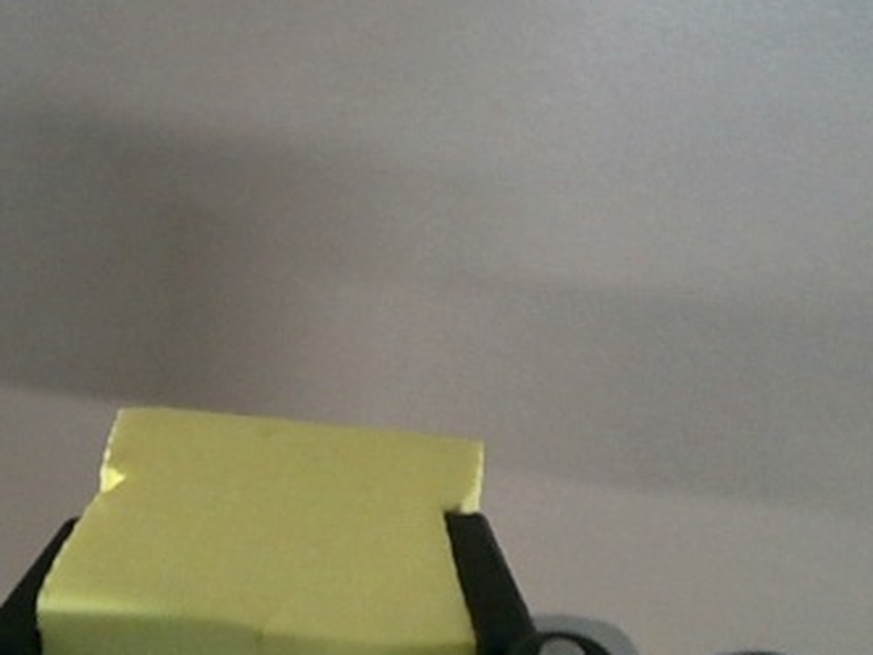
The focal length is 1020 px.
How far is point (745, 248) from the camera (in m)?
0.27
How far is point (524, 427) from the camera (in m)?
0.30
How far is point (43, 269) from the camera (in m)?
0.29
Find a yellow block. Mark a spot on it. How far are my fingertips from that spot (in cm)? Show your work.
Where the fingertips would meet: at (275, 553), depth ~ 16.4 cm
Yellow block: at (259, 627), depth ~ 12.1 cm
Forward = object depth - fingertip depth = 12.1 - 16.4 = -4.3 cm
Right of the fingertips ~ 0.1 cm
Down from the fingertips ~ -0.7 cm
Straight-line distance = sqrt(forward**2 + right**2 + down**2) = sqrt((-4.3)**2 + 0.1**2 + (-0.7)**2) = 4.4 cm
